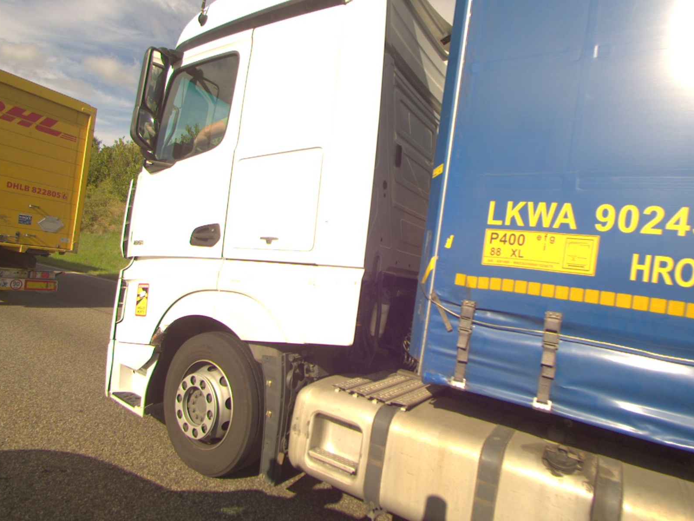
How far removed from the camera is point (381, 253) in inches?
114

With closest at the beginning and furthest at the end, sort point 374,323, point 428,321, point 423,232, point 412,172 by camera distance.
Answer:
point 428,321
point 374,323
point 412,172
point 423,232

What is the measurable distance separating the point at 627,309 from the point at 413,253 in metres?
1.91

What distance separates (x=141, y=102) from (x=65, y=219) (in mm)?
6870

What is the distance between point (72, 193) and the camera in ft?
28.4

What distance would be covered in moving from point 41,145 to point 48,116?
54 cm

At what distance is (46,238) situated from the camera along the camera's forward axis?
27.5ft

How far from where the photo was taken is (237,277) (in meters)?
2.94

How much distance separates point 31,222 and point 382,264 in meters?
8.10

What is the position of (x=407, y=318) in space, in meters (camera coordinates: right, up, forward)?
(0.67, -0.60, 4.59)

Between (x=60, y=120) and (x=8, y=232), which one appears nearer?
(x=8, y=232)

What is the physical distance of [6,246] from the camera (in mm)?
7800

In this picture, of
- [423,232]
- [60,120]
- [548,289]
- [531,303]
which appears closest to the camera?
[548,289]

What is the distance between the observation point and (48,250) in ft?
27.5

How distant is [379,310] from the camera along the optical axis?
2839 mm

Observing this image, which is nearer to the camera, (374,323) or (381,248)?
(374,323)

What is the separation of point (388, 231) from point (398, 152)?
0.57m

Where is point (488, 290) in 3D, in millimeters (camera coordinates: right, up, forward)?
(630, -127, 1875)

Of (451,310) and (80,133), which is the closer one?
(451,310)

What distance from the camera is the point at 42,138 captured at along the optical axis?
8.16 meters

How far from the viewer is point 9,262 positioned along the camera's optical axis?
876 cm

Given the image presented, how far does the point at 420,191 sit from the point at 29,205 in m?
7.95

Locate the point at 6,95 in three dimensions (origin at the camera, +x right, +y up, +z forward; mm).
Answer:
(-5890, 2750, 7649)
